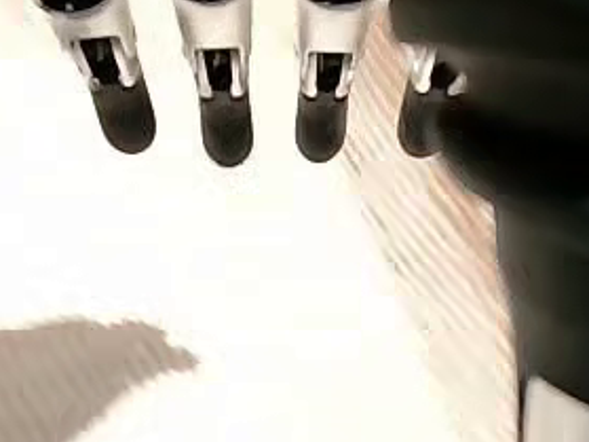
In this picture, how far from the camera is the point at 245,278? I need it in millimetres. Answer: 243 mm.
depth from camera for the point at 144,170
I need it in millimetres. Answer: 245 mm.
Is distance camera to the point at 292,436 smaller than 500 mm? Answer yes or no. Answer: Yes.
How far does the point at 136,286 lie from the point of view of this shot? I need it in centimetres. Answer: 22 cm.
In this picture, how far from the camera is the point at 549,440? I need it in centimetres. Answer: 7 cm.
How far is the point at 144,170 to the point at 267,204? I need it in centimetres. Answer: 5 cm.
